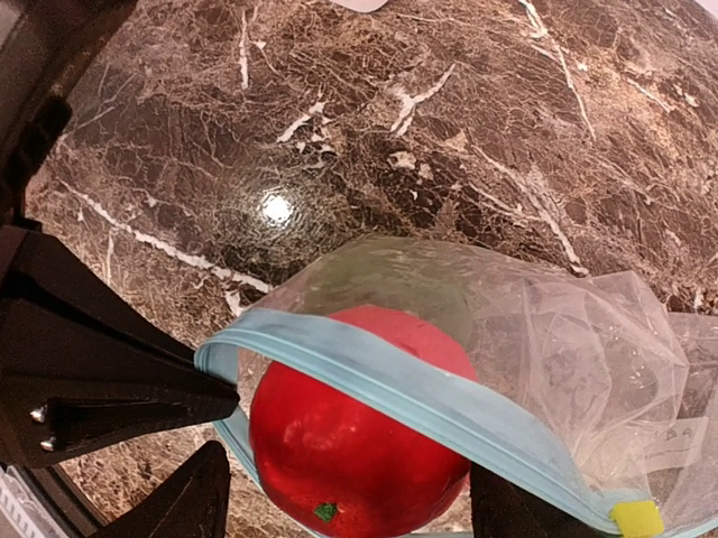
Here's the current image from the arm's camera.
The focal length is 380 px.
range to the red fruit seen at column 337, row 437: 9.3cm
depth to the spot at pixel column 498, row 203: 21.0cm
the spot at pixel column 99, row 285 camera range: 9.3cm
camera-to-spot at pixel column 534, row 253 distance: 20.3cm
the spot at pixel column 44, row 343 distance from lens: 6.9cm
